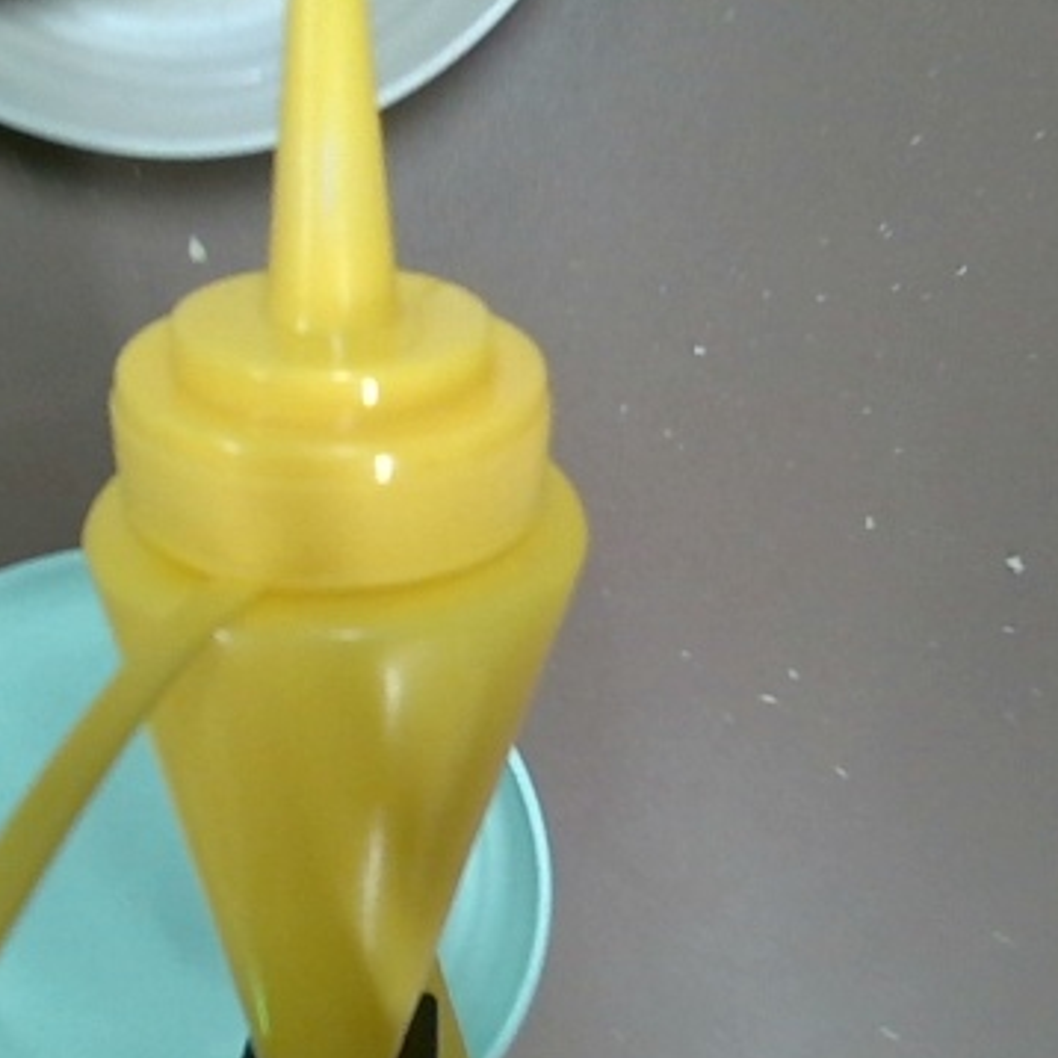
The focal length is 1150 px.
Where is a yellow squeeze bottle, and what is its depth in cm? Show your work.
Pixel: (326, 421)
Opposite edges: (184, 672), (575, 580)
Size in the image = sqrt((575 - 184)^2 + (672 - 580)^2) = 402 px
Physical size: about 3.7 cm
Depth = focal length * physical size / size in the image = 1150 * 3.7 / 402 = 10.6 cm
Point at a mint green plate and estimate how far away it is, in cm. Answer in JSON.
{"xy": [104, 1018], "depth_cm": 32.8}
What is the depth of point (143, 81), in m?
0.24
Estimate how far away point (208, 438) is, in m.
0.10
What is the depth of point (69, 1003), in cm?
32.5
